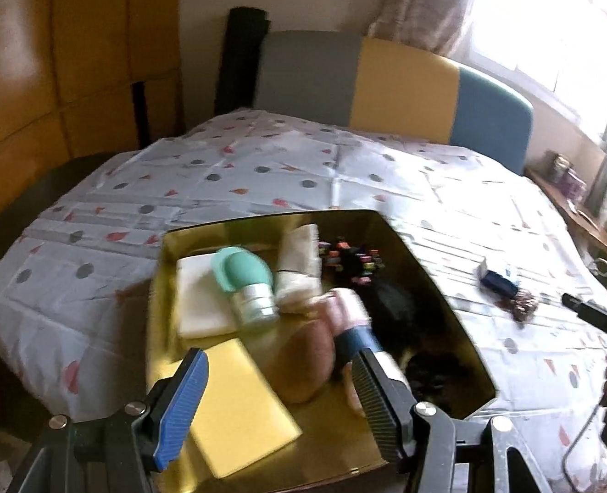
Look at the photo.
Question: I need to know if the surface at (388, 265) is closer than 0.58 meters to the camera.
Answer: Yes.

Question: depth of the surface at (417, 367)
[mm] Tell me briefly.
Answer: The distance from the camera to the surface at (417, 367) is 235 millimeters.

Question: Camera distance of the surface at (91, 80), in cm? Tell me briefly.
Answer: The distance between the lens and the surface at (91, 80) is 65.0 centimeters.

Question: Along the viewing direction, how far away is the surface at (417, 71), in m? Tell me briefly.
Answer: Looking through the camera, the surface at (417, 71) is about 0.826 meters away.

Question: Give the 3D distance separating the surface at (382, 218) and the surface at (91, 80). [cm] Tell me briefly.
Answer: The estimated distance from the surface at (91, 80) to the surface at (382, 218) is 104.0 centimeters.

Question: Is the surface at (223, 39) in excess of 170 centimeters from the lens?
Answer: No.

